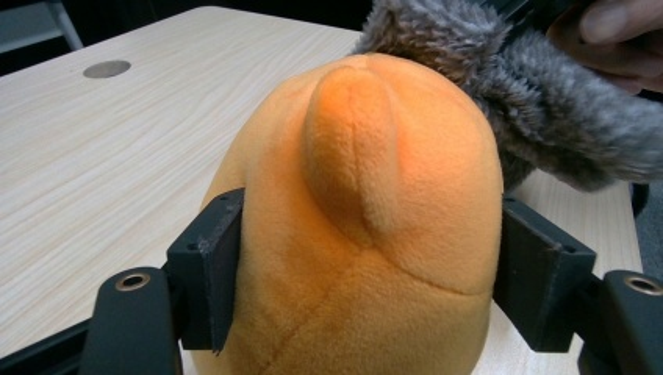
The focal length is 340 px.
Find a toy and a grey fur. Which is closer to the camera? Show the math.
Toy: at (368, 203), depth ≈ 6.7 cm
Grey fur: at (516, 100), depth ≈ 13.2 cm
Compare the depths: 6.7 < 13.2
Closer to the camera: toy
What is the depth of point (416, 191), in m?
0.069
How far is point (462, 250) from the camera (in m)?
0.071
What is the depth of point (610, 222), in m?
0.223
